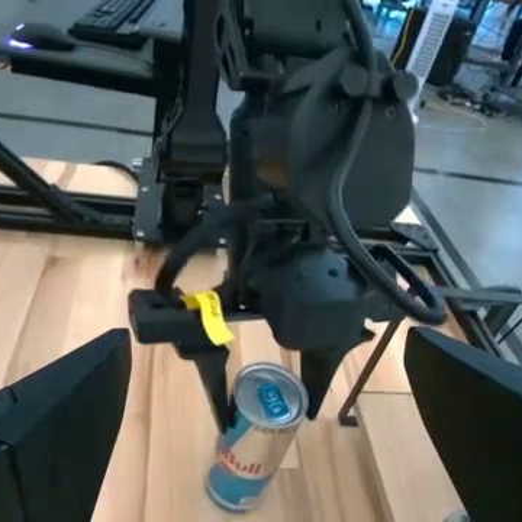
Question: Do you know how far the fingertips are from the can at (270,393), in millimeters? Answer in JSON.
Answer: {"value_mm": 222}

